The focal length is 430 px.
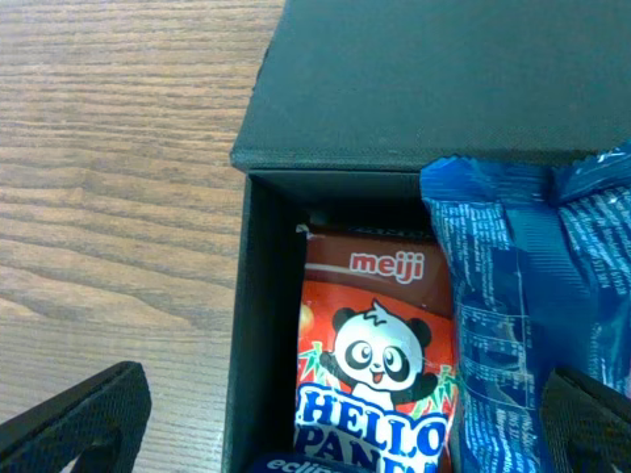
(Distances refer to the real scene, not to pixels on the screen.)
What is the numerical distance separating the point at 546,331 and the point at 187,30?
22.3 centimetres

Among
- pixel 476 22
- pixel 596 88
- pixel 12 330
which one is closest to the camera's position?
pixel 596 88

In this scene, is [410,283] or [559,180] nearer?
[559,180]

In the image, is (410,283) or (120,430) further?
(410,283)

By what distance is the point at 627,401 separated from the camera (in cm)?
7.1

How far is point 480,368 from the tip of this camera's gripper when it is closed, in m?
0.037

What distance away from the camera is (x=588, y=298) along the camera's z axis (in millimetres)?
93

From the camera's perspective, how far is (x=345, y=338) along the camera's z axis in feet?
0.448

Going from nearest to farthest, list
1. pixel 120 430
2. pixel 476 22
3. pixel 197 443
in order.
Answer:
1. pixel 120 430
2. pixel 476 22
3. pixel 197 443

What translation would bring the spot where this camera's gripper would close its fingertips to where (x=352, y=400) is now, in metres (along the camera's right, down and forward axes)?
(0.007, 0.018, 0.040)

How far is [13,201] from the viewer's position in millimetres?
241

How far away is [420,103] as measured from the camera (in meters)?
0.127

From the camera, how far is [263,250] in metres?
0.136

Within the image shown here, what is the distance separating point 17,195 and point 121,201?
0.064 m

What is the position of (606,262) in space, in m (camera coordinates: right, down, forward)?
(0.068, 0.006, 0.095)

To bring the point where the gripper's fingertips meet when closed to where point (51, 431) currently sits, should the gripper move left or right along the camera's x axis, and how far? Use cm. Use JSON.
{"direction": "left", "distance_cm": 4.8}

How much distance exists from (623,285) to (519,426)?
1.61 inches

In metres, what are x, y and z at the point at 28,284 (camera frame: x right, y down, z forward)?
(-0.151, 0.025, 0.233)

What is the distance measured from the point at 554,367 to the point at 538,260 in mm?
24

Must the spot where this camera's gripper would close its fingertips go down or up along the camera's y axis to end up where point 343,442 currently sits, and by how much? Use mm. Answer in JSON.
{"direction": "down", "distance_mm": 32}

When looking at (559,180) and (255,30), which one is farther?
(255,30)

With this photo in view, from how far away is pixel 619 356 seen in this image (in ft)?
0.305

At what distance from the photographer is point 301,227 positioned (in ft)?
0.490

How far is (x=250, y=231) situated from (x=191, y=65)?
0.453ft

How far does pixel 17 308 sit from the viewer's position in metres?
0.233

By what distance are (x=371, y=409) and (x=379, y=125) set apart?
87 mm

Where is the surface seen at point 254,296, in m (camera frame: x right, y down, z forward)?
(-0.018, 0.018, 0.131)
